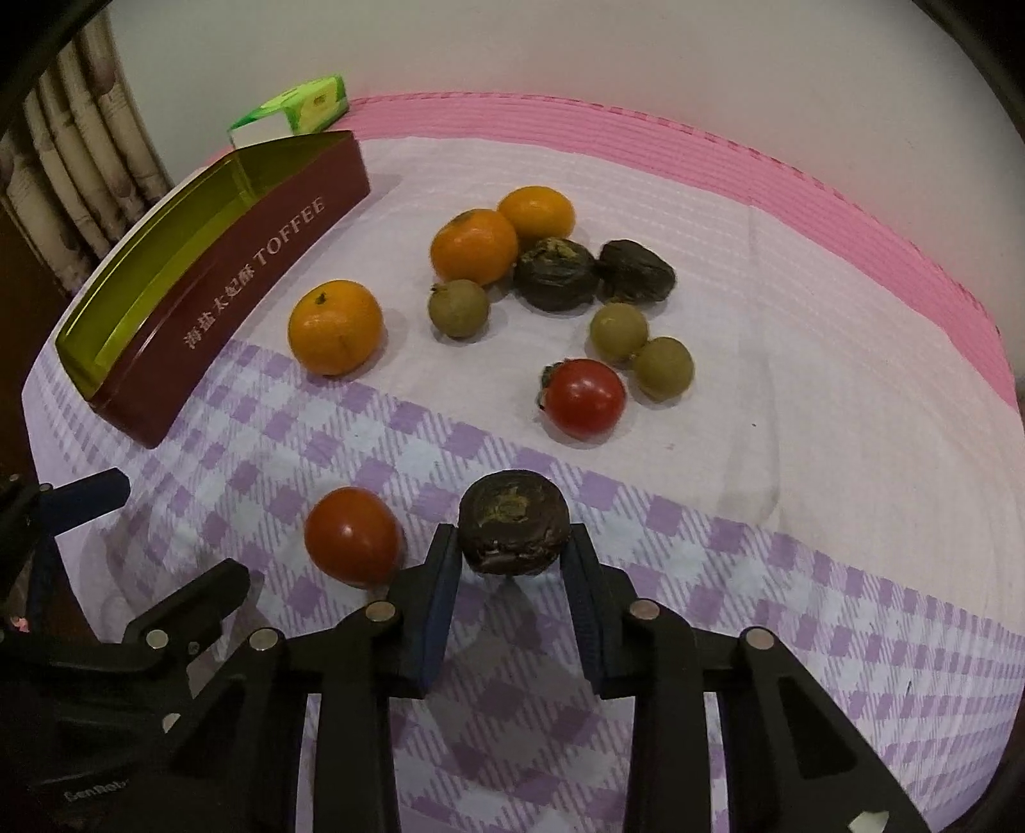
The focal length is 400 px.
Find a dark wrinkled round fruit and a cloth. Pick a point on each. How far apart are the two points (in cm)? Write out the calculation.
Dark wrinkled round fruit: at (514, 516), depth ≈ 11.0 cm
Cloth: at (831, 487), depth ≈ 13.1 cm
Offset across the image ≈ 14.1 cm
Depth offset = 13.1 − 11.0 = 2.1 cm
Distance = √(offset across the image² + depth offset²) = √(14.1² + 2.1²) = 14.3 cm
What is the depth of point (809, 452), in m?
0.14
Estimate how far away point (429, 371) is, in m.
0.16
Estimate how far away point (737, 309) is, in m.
0.17
